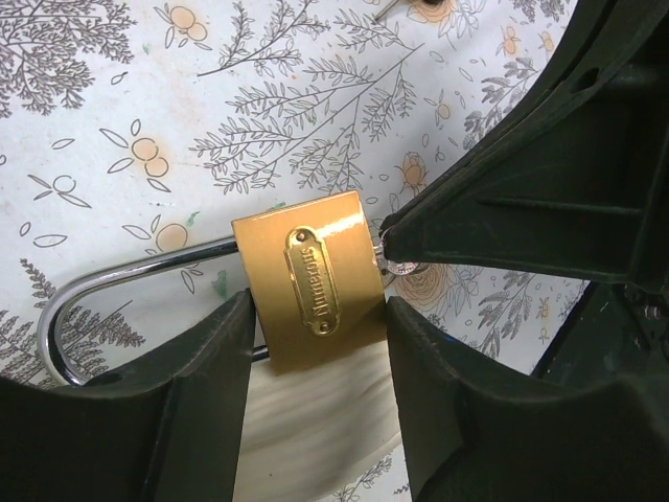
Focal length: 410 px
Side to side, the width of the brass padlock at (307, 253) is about 4 cm.
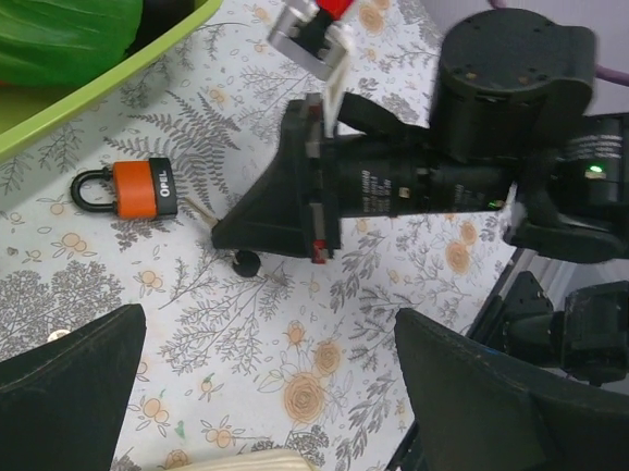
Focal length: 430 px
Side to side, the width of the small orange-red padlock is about 4 cm.
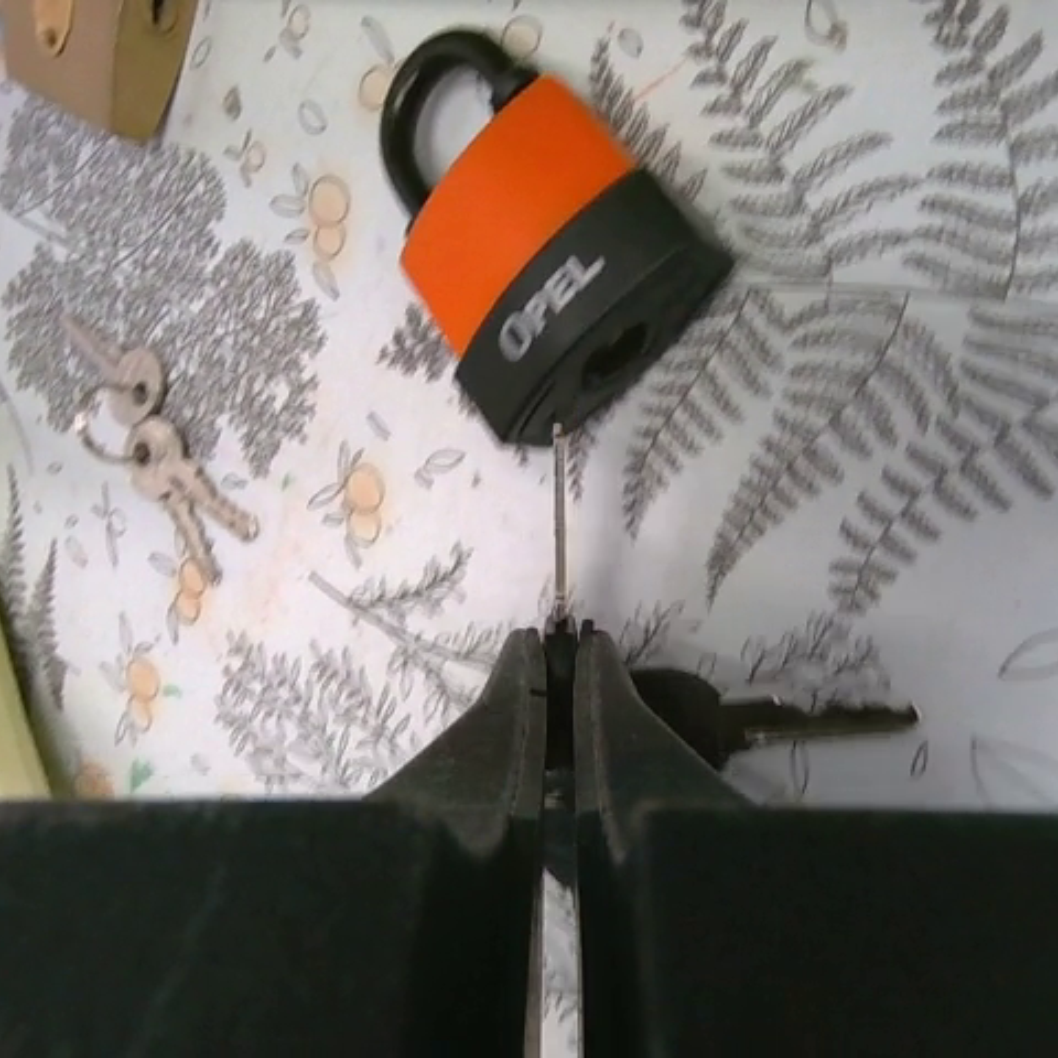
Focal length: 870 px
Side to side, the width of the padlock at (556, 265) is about 4 cm.
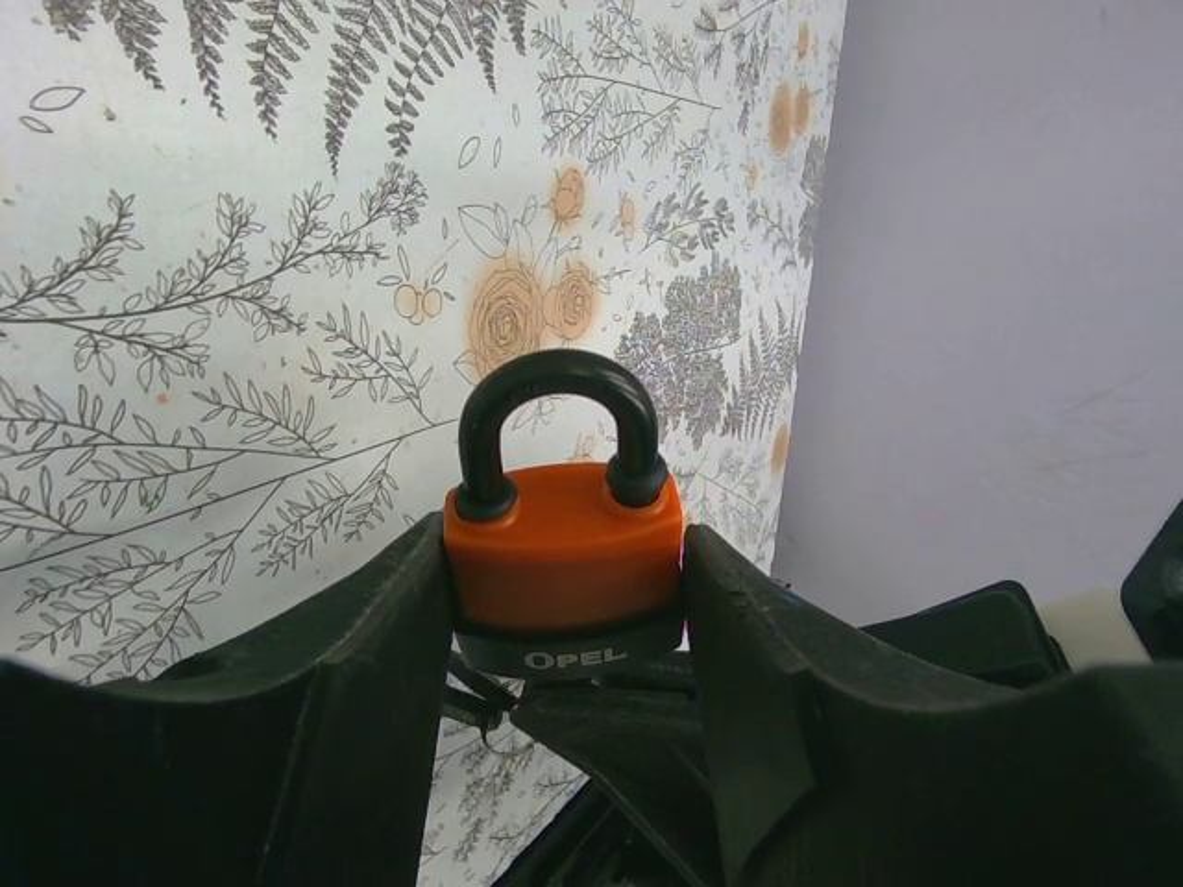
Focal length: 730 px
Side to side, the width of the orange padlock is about 4 cm.
